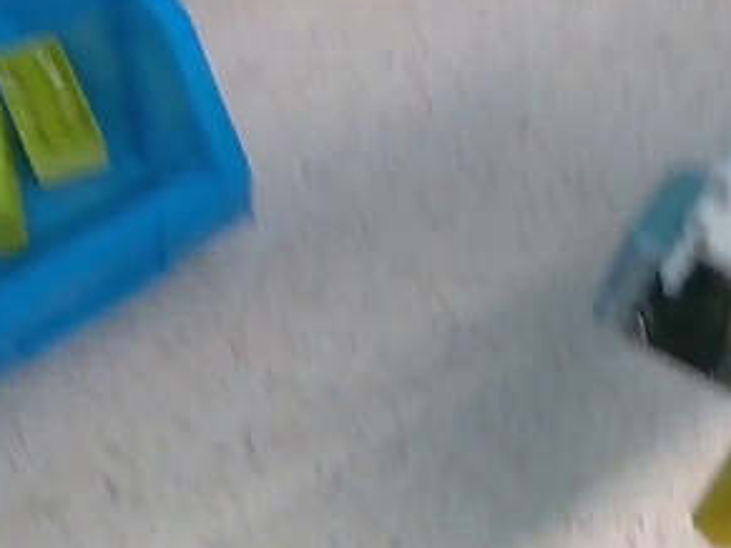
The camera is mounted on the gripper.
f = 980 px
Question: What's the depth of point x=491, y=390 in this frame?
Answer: Point x=491, y=390 sits about 40.6 cm away.

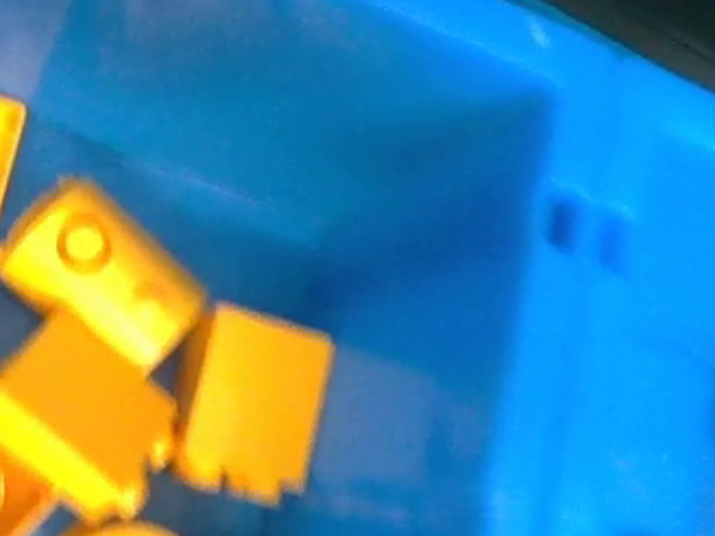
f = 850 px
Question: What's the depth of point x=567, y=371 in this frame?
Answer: Point x=567, y=371 sits about 15.3 cm away.

